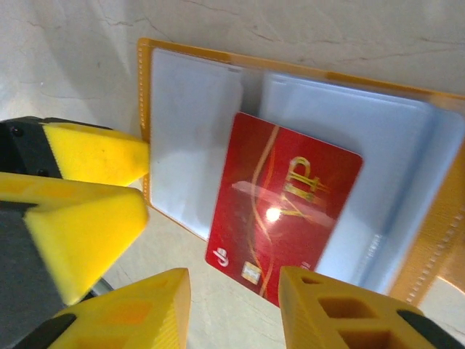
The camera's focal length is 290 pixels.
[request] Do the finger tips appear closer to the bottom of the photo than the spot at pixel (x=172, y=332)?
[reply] no
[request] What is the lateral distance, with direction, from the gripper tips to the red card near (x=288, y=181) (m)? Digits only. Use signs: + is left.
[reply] -0.022
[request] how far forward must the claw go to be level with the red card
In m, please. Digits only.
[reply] 0.036
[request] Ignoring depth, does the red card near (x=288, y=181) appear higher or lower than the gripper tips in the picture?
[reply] higher
